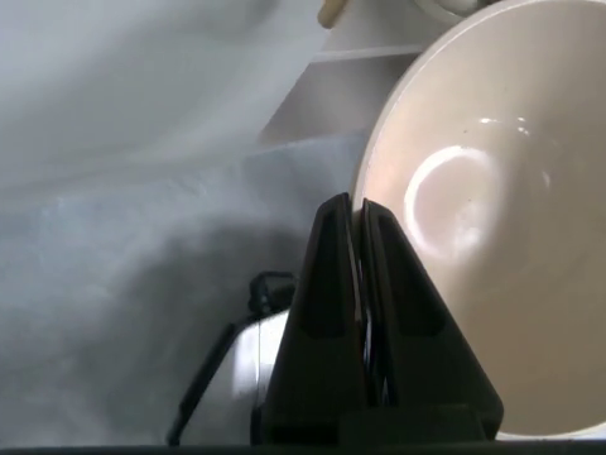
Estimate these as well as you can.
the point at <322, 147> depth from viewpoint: 0.830 m
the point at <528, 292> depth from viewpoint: 0.174 m
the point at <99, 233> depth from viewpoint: 0.678 m
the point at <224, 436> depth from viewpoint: 0.497 m
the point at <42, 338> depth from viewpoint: 0.650 m
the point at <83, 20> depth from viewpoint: 0.206 m
